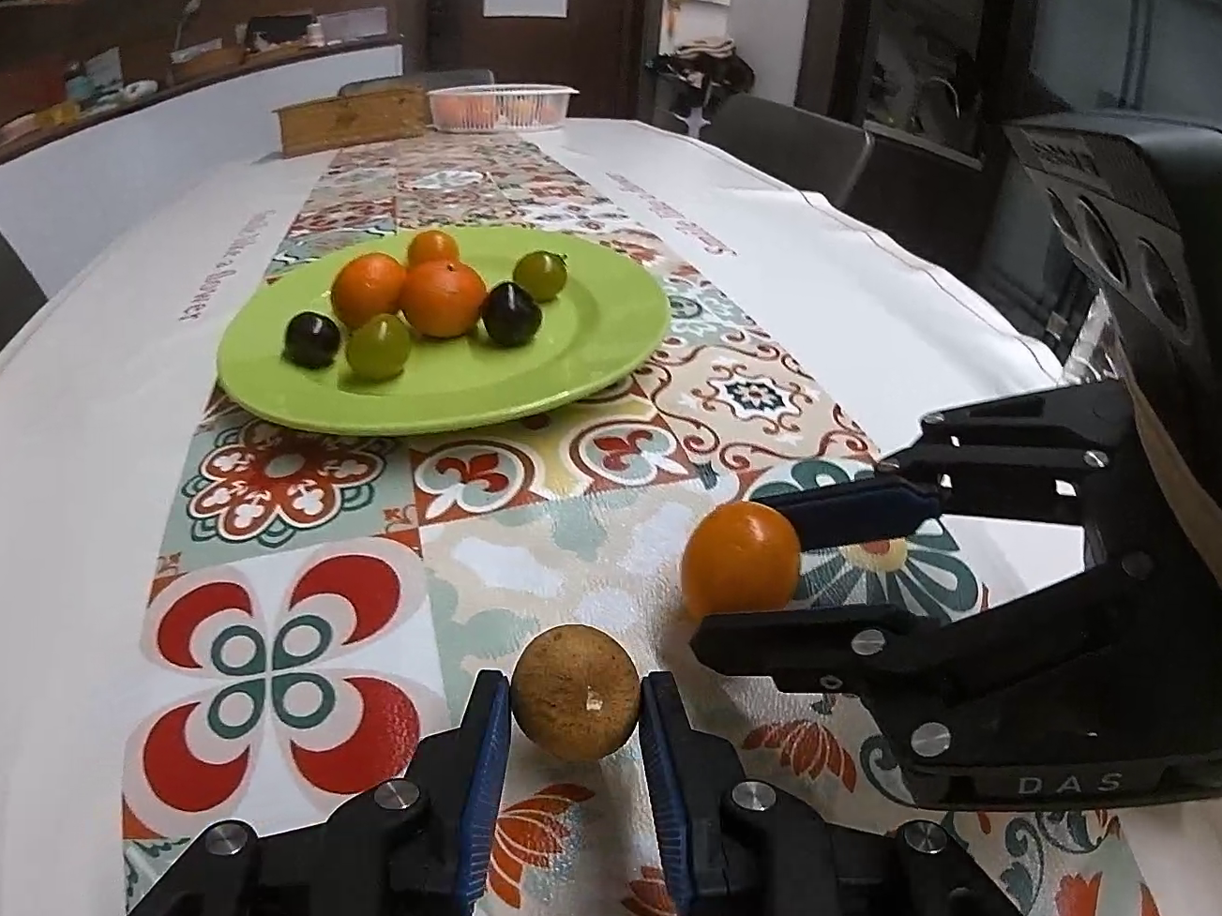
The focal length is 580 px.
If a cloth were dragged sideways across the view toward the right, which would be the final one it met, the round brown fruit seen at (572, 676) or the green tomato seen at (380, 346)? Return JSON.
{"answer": "the round brown fruit"}
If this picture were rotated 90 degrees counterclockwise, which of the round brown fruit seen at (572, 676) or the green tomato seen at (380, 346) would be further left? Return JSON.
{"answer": "the green tomato"}
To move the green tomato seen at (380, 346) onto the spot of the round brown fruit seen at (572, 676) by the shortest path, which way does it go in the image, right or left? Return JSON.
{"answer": "right"}
